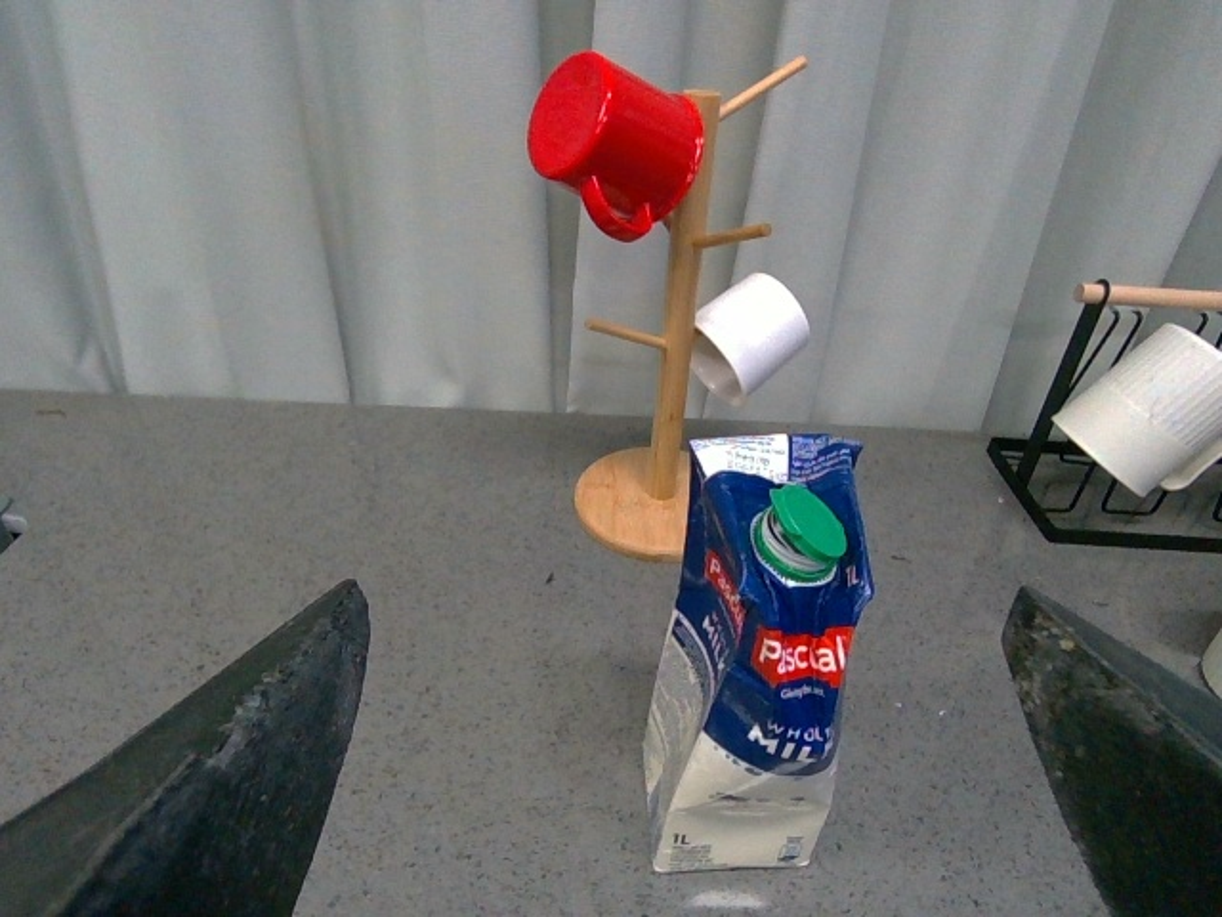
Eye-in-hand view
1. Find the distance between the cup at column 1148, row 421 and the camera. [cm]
50.6 centimeters from the camera.
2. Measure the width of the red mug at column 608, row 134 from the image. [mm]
Something like 91 millimeters.
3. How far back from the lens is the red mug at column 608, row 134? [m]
Estimated at 0.374 meters.
